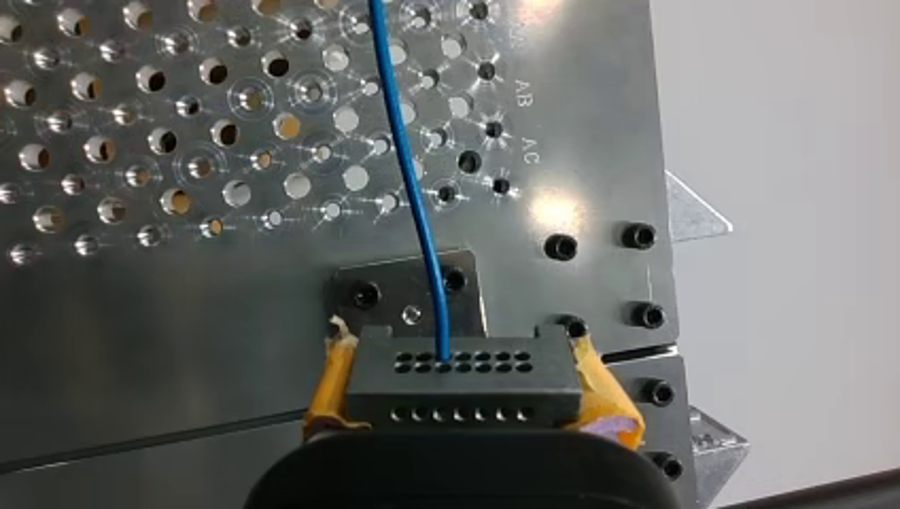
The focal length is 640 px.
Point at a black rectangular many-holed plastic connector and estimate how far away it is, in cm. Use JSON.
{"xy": [508, 387], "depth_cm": 10.9}
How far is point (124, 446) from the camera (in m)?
0.221
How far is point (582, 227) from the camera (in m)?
0.234
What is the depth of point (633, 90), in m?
0.231
